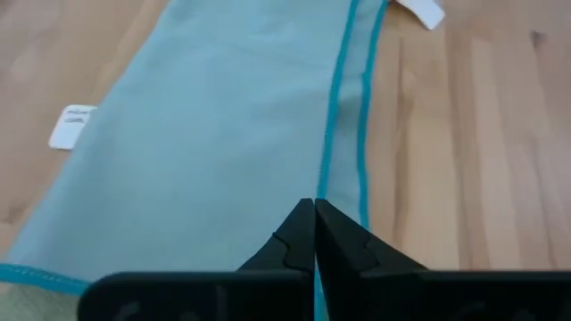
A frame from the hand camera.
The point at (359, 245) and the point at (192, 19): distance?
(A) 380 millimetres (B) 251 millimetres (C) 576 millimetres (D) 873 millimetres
(B)
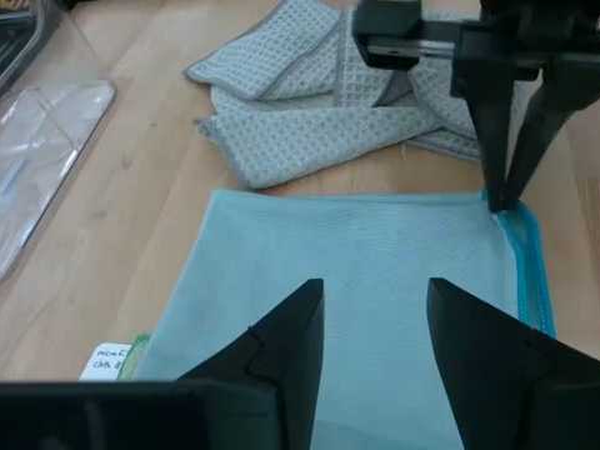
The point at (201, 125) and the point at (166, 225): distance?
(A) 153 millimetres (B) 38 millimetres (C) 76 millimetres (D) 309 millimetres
(C)
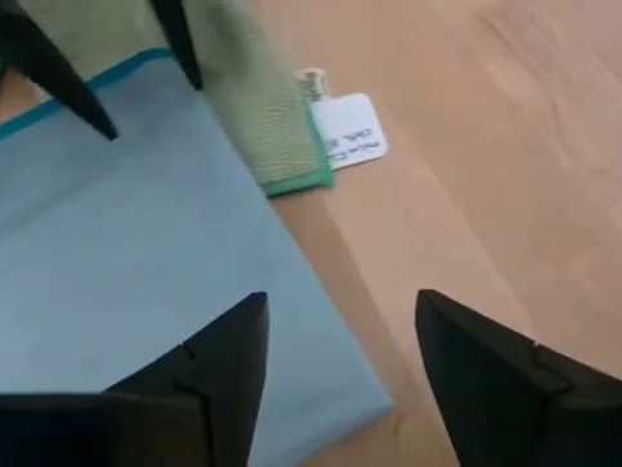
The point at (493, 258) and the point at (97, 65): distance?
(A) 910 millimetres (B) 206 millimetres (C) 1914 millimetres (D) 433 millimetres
(B)
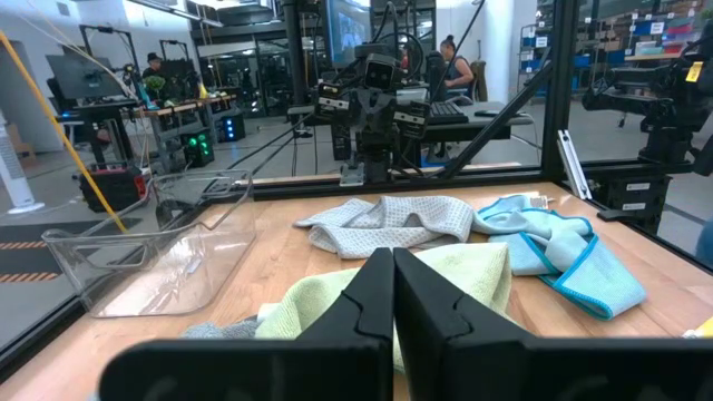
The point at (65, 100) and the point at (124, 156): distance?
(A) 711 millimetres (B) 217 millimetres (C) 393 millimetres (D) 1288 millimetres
(A)
